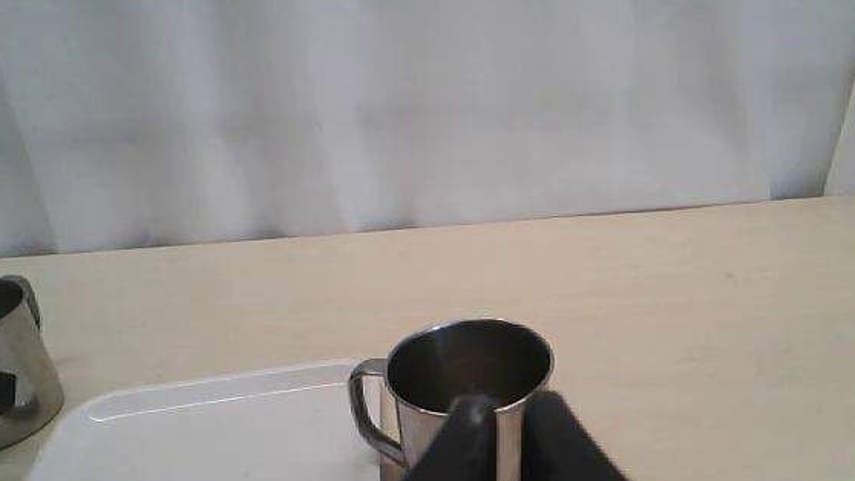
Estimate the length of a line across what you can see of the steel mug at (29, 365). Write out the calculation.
True size ≈ 9.9 cm
Edge pixels: (29, 284), (29, 435)
Size in pixels = 435 - 284 = 151 px
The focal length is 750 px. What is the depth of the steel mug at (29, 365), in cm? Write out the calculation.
Distance = focal length · true size / size in pixels = 750 · 9.9 / 151 = 49.2 cm
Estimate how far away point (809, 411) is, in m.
0.447
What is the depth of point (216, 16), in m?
0.612
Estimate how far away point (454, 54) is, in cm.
63.6
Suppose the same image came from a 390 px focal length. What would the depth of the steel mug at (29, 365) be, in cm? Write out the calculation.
Distance = focal length · true size / size in pixels = 390 · 9.9 / 151 = 25.6 cm
